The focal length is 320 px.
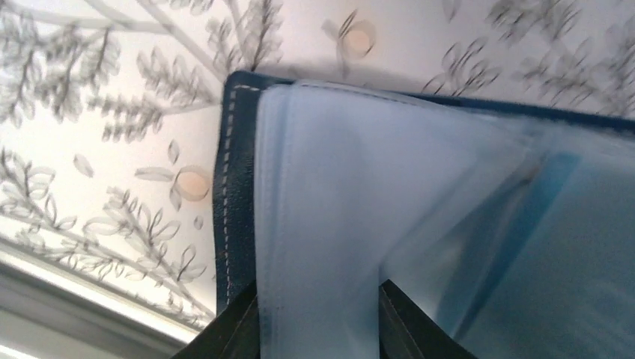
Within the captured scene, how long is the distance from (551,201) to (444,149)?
3.3 cm

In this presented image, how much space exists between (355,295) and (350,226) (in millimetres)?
21

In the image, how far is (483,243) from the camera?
9.1cm

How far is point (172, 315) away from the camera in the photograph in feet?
0.338

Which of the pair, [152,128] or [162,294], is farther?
[162,294]

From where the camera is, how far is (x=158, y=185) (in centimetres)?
8.5

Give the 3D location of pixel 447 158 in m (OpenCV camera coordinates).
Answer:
(0.032, -0.006, 0.081)

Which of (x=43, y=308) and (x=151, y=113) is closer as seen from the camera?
(x=151, y=113)

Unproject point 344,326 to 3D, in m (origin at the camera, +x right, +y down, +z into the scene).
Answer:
(0.007, 0.041, 0.091)

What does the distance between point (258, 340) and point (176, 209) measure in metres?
0.041

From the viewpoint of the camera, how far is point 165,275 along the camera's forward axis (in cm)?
9.7

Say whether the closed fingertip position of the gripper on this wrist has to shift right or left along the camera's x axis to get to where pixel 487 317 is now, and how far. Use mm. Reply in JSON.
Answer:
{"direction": "right", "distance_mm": 49}

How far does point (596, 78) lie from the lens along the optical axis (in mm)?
78

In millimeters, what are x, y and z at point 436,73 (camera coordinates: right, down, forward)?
(28, -26, 77)

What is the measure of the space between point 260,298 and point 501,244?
0.069 meters

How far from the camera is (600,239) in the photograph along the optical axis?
0.271ft

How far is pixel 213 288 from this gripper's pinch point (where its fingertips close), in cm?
3.5

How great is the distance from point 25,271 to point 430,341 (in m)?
0.113

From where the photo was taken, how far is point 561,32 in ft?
0.243

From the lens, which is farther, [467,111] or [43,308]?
[43,308]

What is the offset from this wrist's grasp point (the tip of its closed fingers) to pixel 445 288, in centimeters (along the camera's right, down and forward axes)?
(3.6, -0.2, 0.1)

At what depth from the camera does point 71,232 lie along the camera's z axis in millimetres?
90

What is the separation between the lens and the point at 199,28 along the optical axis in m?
0.071

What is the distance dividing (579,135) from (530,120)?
0.045 feet
